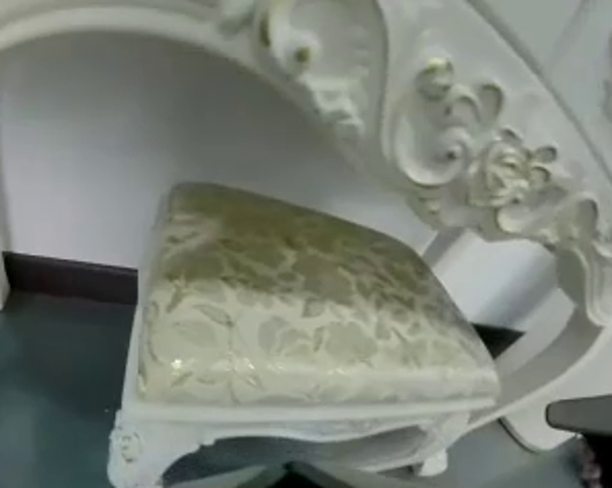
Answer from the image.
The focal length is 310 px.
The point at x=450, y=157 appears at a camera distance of 13.1 cm.
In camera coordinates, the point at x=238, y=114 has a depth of 50.0 cm.
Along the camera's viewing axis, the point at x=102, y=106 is 42.7 cm out.
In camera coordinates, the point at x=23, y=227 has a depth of 48.1 cm.
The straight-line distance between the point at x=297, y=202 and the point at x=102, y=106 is 38.4 cm.
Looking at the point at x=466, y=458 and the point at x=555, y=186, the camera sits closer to the point at x=555, y=186.
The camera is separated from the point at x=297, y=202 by 63.1 cm.
